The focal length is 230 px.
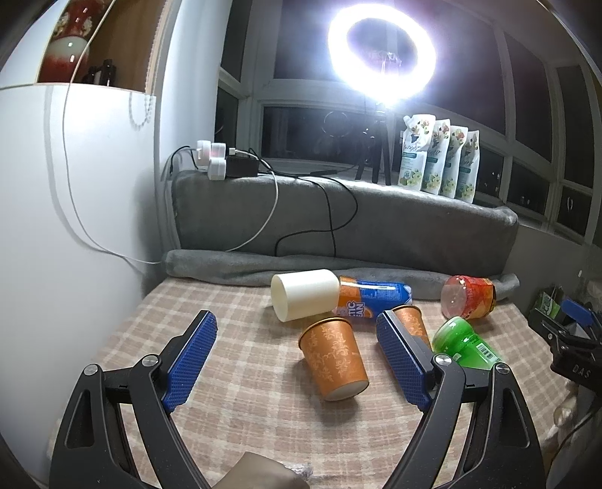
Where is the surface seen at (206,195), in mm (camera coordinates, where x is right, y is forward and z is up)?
(-178, 426, 109)

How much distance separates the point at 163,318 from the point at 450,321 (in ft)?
1.425

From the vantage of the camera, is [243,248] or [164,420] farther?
[243,248]

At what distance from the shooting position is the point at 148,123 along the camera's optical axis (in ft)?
1.147

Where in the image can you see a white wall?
(57, 226)

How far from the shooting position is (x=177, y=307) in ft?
1.145

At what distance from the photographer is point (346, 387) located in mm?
201

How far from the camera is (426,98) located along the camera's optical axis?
902 millimetres

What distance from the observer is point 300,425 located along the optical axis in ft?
0.622

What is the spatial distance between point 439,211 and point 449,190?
0.748 ft

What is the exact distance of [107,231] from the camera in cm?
30.1

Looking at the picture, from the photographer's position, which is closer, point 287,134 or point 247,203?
point 247,203

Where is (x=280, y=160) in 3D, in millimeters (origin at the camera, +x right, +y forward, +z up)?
(-85, 1138, 470)

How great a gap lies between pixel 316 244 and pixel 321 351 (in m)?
0.244

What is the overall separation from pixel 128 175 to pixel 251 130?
83.0 centimetres

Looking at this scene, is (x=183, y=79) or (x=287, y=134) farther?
(x=287, y=134)

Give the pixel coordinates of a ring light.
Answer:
(382, 53)

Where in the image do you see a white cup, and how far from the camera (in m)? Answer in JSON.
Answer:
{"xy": [305, 294], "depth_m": 0.324}

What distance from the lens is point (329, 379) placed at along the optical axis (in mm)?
207

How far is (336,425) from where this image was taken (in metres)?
0.190
